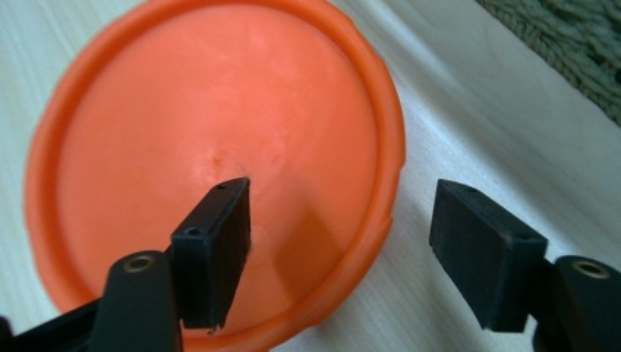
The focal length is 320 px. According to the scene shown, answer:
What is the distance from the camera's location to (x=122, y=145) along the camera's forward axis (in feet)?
0.455

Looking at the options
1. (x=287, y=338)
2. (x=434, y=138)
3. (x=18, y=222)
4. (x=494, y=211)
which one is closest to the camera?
(x=494, y=211)

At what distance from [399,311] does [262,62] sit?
111 mm

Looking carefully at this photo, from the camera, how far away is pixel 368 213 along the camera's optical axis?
0.106m

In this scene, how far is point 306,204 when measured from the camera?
0.398ft

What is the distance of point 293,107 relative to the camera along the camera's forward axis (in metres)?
0.130

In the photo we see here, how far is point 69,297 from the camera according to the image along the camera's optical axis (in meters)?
0.115

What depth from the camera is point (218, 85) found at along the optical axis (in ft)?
0.454

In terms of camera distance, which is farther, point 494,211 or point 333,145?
point 333,145

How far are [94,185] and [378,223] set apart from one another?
119 mm

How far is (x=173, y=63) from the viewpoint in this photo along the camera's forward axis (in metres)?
0.142

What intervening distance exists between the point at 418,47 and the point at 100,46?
0.140 meters

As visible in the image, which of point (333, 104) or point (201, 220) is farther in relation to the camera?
point (333, 104)

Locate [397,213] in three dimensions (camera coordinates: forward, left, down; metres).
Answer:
(0.121, -0.033, 0.014)

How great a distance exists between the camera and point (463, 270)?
78 mm

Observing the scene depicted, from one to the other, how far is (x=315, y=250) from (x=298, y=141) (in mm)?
43

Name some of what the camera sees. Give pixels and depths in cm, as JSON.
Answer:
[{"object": "dish", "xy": [220, 110], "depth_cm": 13.7}]

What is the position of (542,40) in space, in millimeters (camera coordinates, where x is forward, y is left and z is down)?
(117, -86, -50)
